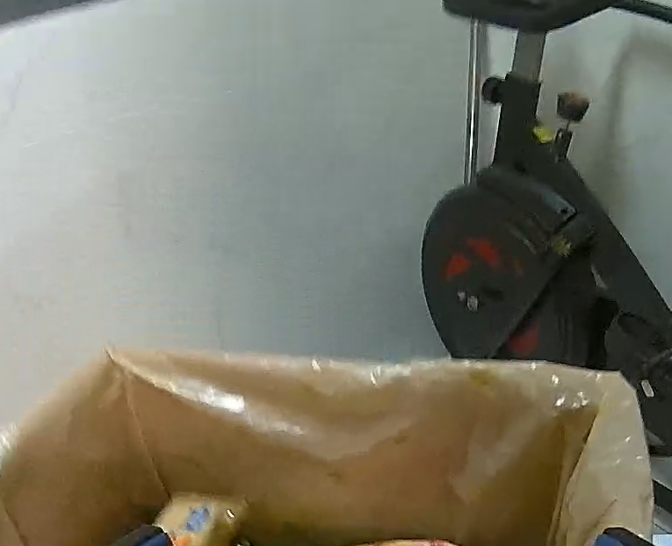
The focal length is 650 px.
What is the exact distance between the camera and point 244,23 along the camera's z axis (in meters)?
1.209

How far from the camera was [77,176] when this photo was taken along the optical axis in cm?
111.4

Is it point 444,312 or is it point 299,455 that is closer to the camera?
point 299,455

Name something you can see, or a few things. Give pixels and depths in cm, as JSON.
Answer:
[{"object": "orange packet", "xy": [200, 528], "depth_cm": 36.4}, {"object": "black exercise bike", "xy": [603, 247], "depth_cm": 107.7}, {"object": "white wall", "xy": [121, 186], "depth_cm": 116.1}]

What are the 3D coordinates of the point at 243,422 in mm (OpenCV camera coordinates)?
(-51, 81, 353)

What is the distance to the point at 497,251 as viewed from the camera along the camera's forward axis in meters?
1.242

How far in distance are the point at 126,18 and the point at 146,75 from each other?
115 millimetres

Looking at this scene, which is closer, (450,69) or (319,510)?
(319,510)

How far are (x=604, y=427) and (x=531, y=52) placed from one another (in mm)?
966

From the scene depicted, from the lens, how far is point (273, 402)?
34.5cm

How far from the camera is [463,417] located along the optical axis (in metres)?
0.307

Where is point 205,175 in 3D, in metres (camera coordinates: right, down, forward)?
(-0.249, -0.191, 1.241)

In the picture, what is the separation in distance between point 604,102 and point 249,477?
1209mm

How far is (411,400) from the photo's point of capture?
316 millimetres

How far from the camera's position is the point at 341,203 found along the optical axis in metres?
1.418

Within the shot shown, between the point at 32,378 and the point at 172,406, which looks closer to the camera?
the point at 172,406

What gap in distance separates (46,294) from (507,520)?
1028 mm

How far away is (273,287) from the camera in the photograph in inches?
54.40
